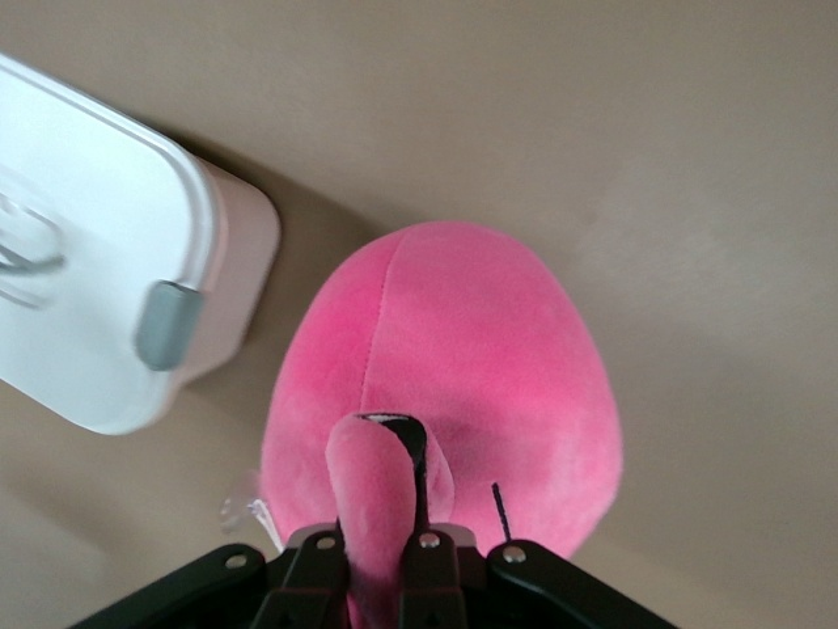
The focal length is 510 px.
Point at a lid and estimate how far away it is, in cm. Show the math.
Position in the image: (109, 210)
Opposite edges: (108, 108), (108, 431)
Size in pixels = 431 - 108 = 323 px
Actual size ≈ 24.3 cm
Depth = focal length * actual size / size in pixels = 510 * 24.3 / 323 = 38.4 cm
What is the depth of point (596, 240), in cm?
42.6
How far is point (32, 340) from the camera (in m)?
0.395
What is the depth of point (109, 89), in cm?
51.6
